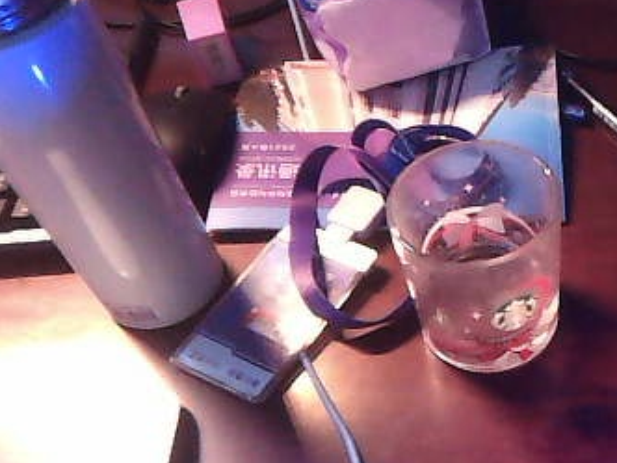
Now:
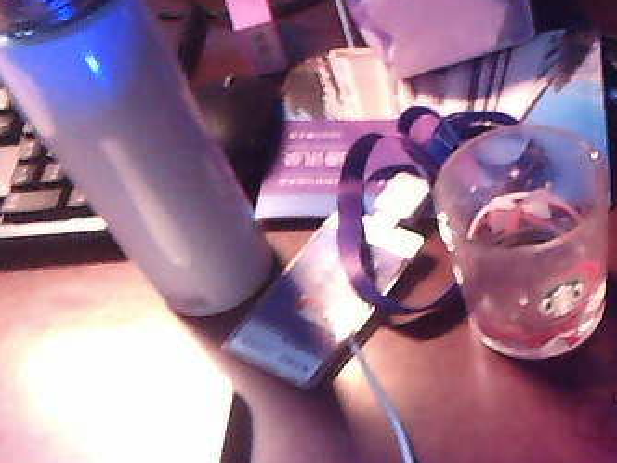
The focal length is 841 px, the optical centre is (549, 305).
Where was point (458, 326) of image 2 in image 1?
[411, 340]
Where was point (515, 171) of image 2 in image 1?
[470, 186]
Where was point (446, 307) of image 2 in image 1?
[400, 321]
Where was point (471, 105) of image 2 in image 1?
[426, 118]
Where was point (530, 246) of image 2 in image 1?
[484, 260]
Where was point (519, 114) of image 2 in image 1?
[475, 128]
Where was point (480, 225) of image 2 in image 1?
[434, 239]
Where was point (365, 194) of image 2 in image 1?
[318, 207]
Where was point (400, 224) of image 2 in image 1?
[354, 237]
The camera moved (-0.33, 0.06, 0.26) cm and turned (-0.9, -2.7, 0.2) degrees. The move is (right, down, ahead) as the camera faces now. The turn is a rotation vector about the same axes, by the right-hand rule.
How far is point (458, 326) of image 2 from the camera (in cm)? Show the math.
In image 1: (411, 340)
Lens distortion: small
With the camera's turn undone = (411, 340) rotated by (0.9, 2.7, -0.2) degrees = (452, 327)
Disparity in x = 452 - 458 = -6 px, too small to triangulate
Depth by eye ≈ 44.3 cm
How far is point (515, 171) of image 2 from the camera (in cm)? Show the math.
In image 1: (470, 186)
Lens distortion: small
With the camera's turn undone = (470, 186) rotated by (0.9, 2.7, -0.2) degrees = (509, 173)
Disparity in x = 509 - 515 = -6 px, too small to triangulate
Depth by eye ≈ 38.7 cm
